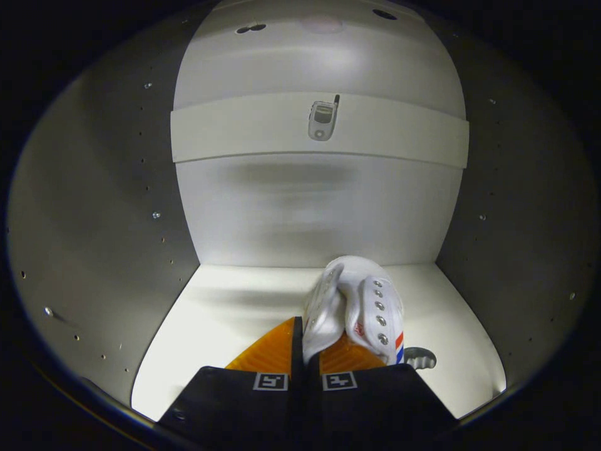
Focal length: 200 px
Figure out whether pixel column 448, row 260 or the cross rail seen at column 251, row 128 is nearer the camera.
the cross rail seen at column 251, row 128

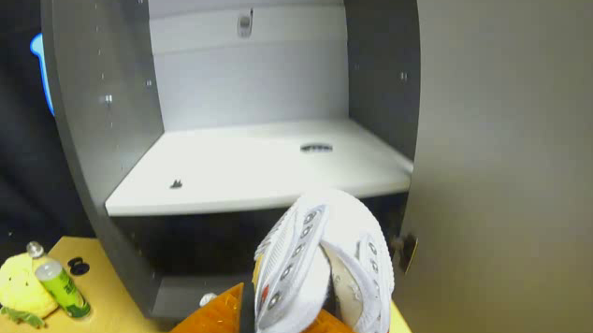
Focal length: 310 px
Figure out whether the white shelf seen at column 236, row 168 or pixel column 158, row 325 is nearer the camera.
the white shelf seen at column 236, row 168

